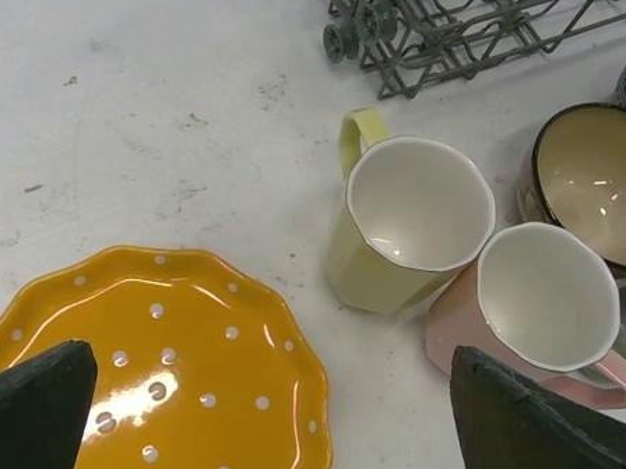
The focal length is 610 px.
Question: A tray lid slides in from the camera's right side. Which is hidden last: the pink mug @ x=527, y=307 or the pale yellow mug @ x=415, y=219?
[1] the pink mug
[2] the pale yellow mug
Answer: 2

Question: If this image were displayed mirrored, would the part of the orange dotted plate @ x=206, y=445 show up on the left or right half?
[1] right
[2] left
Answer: 1

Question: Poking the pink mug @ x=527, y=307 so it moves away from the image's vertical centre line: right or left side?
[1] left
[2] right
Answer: 1

